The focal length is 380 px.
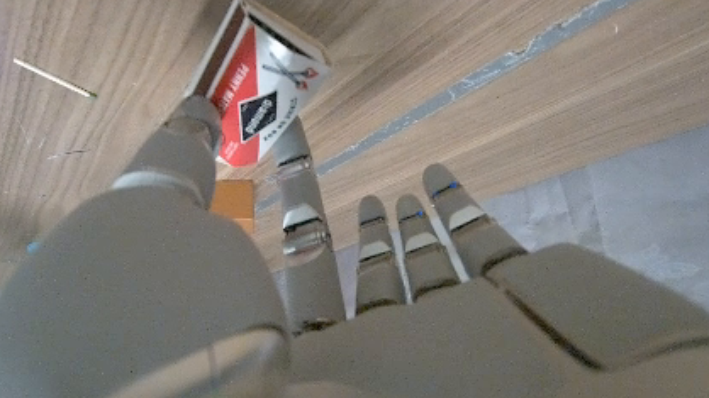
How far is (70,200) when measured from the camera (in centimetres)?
35.6

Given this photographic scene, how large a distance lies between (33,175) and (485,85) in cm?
37.7

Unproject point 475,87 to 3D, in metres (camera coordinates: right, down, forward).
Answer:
(0.085, -0.073, 0.284)

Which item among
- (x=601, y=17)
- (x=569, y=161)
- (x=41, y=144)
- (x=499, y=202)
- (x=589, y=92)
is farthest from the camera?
(x=499, y=202)

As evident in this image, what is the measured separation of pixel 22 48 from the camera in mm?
187

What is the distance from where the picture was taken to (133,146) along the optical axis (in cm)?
28.6

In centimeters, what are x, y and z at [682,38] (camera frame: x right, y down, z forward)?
(21.0, -9.5, 27.1)

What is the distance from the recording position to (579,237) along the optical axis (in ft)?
1.480

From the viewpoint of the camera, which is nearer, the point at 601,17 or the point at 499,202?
the point at 601,17

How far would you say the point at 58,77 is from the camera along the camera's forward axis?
0.208 metres

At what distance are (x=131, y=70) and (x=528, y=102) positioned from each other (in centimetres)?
28.5

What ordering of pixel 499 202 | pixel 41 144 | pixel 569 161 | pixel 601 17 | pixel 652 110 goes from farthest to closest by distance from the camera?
pixel 499 202
pixel 569 161
pixel 652 110
pixel 41 144
pixel 601 17

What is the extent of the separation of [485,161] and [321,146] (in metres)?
0.184

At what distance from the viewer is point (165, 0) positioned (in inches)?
7.02

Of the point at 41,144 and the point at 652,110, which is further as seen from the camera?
the point at 652,110

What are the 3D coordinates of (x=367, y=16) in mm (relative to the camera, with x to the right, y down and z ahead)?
(6, -90, 208)

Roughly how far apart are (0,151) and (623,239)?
1.891 ft

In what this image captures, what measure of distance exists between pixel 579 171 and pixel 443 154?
0.192 m

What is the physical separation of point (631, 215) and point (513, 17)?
0.299 metres

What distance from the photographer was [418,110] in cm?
30.2

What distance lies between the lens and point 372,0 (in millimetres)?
200

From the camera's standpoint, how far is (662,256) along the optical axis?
399 mm

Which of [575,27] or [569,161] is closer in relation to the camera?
[575,27]
